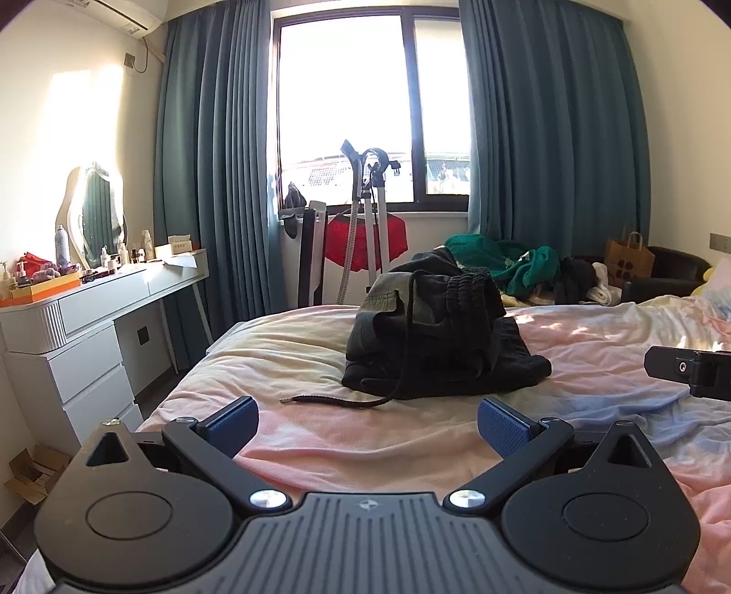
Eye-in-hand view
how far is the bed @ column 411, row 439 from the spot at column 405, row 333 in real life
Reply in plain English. I get 0.5 feet.
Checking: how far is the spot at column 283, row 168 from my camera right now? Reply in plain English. 6.4 feet from the camera.
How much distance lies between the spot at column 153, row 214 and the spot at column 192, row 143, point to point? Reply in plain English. Best guess: 1.6 feet.
